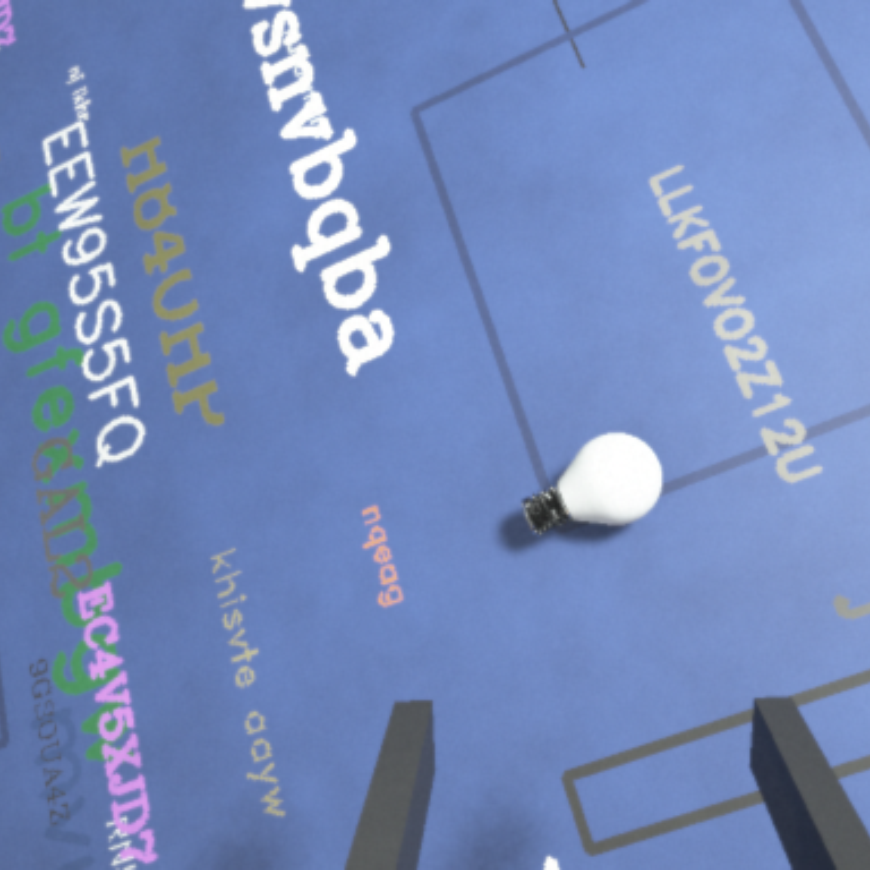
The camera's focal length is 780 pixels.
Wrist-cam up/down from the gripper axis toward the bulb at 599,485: Up.
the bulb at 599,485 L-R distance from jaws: 1.0 cm right.
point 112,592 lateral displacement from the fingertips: 17.9 cm left.
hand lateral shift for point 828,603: 8.3 cm right.
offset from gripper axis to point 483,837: 2.7 cm left, 10.7 cm down.
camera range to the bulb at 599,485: 24.3 cm.
